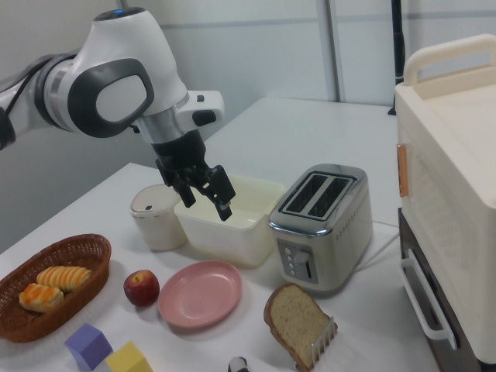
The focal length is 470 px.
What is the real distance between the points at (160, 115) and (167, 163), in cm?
8.9
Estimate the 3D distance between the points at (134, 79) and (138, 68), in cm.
1.7
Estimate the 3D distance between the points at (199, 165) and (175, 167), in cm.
3.7
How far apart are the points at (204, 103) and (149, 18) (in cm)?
13.3
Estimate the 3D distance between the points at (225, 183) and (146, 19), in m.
0.259
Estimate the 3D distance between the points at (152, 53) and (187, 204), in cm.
29.9
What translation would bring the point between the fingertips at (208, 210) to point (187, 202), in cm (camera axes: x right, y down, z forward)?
-3.8, -1.3, 2.0
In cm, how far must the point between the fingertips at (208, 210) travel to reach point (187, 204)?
4.5
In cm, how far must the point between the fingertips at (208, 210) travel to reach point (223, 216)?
5.1
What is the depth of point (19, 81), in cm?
63.3
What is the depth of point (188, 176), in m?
0.735
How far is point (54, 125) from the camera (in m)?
0.636
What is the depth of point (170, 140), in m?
0.690
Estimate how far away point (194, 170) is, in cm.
72.2
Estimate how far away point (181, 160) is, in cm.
70.2
